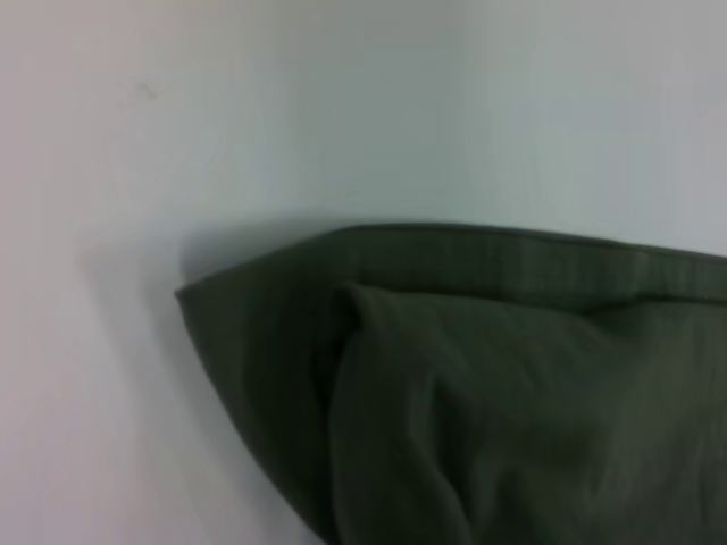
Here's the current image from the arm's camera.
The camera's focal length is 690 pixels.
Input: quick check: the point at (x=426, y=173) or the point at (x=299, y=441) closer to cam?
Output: the point at (x=299, y=441)
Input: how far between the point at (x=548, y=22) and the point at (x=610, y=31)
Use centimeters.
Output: ~4.4 centimetres
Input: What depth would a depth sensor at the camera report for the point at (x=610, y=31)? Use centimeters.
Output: ~30.4 centimetres
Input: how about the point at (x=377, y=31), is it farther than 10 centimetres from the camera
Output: yep
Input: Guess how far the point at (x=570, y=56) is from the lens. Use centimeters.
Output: ~28.5 centimetres
